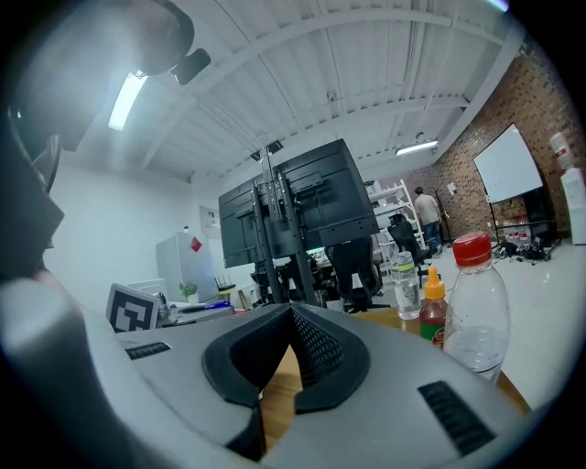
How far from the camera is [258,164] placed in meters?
2.749

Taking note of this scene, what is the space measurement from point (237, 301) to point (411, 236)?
10.973ft

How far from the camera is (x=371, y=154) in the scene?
352.4 cm

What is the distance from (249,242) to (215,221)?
1.993 metres

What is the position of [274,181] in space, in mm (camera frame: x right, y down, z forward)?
(-140, -389, 994)

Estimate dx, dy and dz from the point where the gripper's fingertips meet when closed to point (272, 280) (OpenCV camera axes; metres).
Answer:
(-0.132, 0.267, 0.794)

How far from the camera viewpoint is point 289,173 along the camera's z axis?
106.8 centimetres

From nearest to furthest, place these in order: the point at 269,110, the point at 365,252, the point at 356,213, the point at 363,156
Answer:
1. the point at 356,213
2. the point at 365,252
3. the point at 269,110
4. the point at 363,156

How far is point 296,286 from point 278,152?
2.577m

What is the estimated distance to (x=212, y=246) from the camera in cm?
245.3

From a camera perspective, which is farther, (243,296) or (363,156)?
(363,156)

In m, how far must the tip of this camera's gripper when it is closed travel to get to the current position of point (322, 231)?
0.823

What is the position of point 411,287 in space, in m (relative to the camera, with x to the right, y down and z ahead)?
(0.337, 0.152, 0.306)

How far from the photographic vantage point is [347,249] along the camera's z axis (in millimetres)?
1589

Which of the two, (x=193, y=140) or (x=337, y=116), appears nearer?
(x=193, y=140)

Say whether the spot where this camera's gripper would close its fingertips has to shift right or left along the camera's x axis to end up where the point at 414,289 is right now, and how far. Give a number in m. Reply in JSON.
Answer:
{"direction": "right", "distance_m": 0.353}

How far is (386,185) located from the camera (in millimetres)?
3994

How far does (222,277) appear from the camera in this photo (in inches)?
95.13

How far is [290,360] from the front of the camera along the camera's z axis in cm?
33.4

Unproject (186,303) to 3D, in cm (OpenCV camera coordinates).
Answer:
(-109.3, 72.0, 111.8)

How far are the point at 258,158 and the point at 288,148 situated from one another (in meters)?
1.790

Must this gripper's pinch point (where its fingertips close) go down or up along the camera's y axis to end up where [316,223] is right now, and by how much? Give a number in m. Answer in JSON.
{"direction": "up", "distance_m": 0.119}

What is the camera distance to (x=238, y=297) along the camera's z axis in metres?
2.463

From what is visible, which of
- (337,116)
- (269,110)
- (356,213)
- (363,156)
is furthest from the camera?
(363,156)

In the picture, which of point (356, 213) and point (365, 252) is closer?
point (356, 213)

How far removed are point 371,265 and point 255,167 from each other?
9.445 feet

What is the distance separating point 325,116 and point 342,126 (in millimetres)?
383
